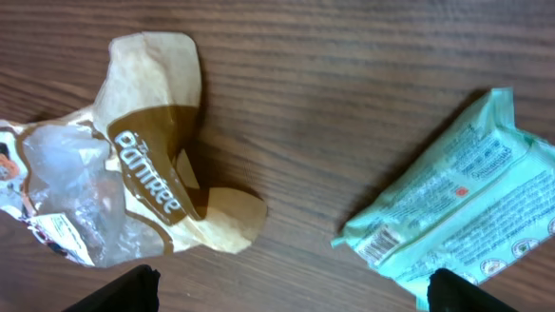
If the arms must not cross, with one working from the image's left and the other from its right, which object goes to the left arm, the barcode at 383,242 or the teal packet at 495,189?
The barcode.
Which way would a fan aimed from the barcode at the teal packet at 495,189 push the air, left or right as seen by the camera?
Right.
